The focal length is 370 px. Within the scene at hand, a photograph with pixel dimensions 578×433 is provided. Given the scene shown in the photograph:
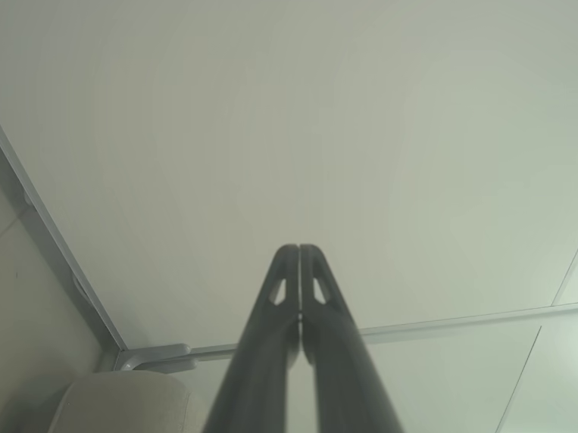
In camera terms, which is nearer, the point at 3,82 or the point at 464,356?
the point at 3,82

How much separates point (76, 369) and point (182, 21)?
0.779 metres

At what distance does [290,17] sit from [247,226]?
0.390 m

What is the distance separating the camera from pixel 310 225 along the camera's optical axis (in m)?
0.736

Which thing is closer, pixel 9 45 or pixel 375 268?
pixel 9 45

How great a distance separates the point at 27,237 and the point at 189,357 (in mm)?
496

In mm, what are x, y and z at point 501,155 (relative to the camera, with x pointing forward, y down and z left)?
(630, -107, -373)

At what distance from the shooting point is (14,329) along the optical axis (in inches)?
26.74

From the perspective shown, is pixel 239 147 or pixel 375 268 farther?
pixel 375 268

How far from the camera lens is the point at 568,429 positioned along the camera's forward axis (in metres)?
1.150

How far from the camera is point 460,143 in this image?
0.618m

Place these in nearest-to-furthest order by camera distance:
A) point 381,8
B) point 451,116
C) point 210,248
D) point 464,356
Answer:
1. point 381,8
2. point 451,116
3. point 210,248
4. point 464,356

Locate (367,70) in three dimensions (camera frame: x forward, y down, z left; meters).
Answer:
(0.545, -0.221, -0.117)

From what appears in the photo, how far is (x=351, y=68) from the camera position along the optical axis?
54.3cm

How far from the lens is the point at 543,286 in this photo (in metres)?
0.828

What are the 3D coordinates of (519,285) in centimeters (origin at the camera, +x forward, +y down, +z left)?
(82.6, 15.9, -52.5)

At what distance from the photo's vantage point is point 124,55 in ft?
1.754

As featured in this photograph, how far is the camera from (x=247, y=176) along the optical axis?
0.668 meters

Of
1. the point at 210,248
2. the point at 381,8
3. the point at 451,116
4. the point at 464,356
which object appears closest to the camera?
the point at 381,8

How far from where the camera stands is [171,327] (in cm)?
94.4

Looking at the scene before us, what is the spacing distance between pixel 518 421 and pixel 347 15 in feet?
4.165

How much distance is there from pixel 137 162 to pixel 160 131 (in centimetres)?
7.9

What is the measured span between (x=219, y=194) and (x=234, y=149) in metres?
0.103
